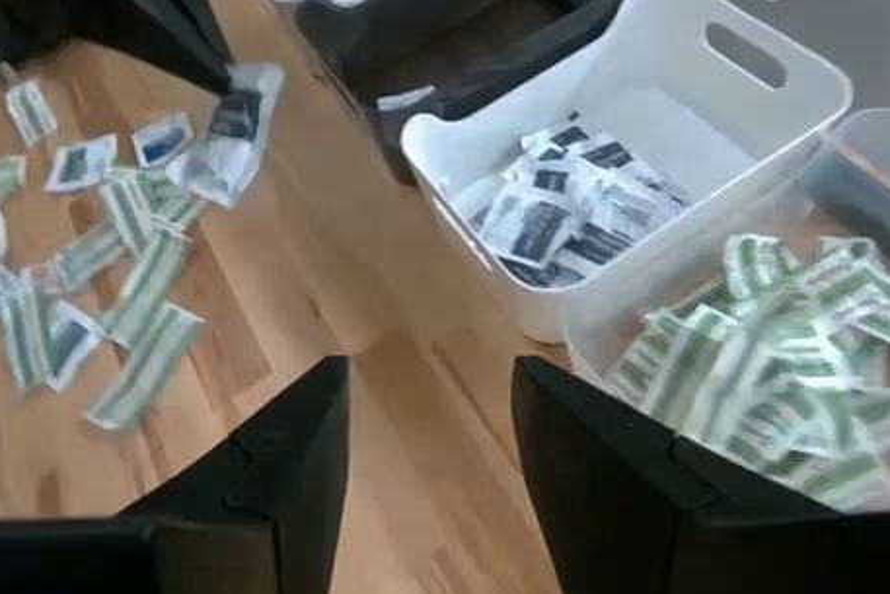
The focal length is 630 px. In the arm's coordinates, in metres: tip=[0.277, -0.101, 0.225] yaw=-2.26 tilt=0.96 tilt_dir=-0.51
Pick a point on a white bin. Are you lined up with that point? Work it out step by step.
White bin: at (725, 131)
Where the gripper would land, going straight down: (526, 566)
Offset right in the image ≈ 0.151 m
Offset up in the image ≈ 0.236 m
Image right, in the arm's axes = (cos(yaw), sin(yaw)) = (cos(-2.26), sin(-2.26)) = (-0.636, -0.772)
Image up, in the arm's axes = (-sin(yaw), cos(yaw)) = (0.772, -0.636)
Move = offset right × image right + offset up × image up = 0.151 × (-0.636, -0.772) + 0.236 × (0.772, -0.636) = (0.086, -0.267) m
Goal = tip + move = (0.277, -0.101) + (0.086, -0.267) = (0.363, -0.368) m
Length of the move = √(0.086² + (-0.267)²) = 0.281 m
Lined up (within 0.02 m)? 0.281 ≥ 0.02, so no
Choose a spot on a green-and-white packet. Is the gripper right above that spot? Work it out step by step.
Green-and-white packet: at (170, 335)
Where the gripper would land, going straight down: (526, 566)
Offset right in the image ≈ -0.209 m
Offset up in the image ≈ 0.142 m
Image right, in the arm's axes = (cos(yaw), sin(yaw)) = (cos(-2.26), sin(-2.26)) = (-0.636, -0.772)
Image up, in the arm's axes = (-sin(yaw), cos(yaw)) = (0.772, -0.636)
Move = offset right × image right + offset up × image up = -0.209 × (-0.636, -0.772) + 0.142 × (0.772, -0.636) = (0.243, 0.071) m
Goal = tip + move = (0.277, -0.101) + (0.243, 0.071) = (0.520, -0.030) m
Length of the move = √(0.243² + 0.071²) = 0.253 m
Lined up (within 0.02 m)? 0.253 ≥ 0.02, so no
